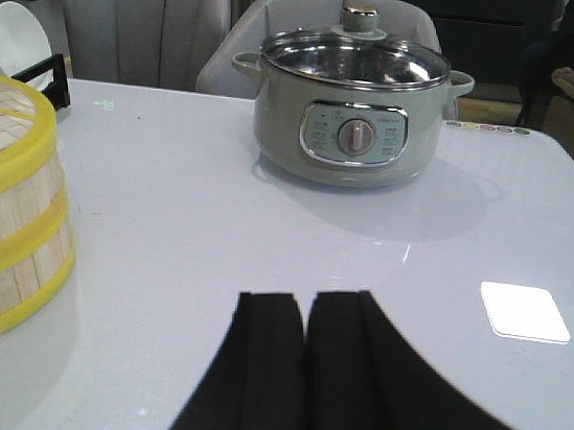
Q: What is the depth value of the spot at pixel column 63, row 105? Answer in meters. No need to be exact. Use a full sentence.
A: The spot at pixel column 63, row 105 sits 0.77 m from the camera.
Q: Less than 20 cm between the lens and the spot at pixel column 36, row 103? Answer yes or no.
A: no
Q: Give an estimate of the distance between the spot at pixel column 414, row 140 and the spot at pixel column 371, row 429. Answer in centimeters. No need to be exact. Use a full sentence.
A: A straight line from the spot at pixel column 414, row 140 to the spot at pixel column 371, row 429 would be 54 cm long.
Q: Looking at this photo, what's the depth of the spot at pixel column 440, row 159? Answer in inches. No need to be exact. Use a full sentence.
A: The z-distance from the camera to the spot at pixel column 440, row 159 is 29 in.
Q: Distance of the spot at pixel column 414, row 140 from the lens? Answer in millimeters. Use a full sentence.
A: The camera is separated from the spot at pixel column 414, row 140 by 590 mm.
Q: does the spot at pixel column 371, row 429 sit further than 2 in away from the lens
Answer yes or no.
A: yes
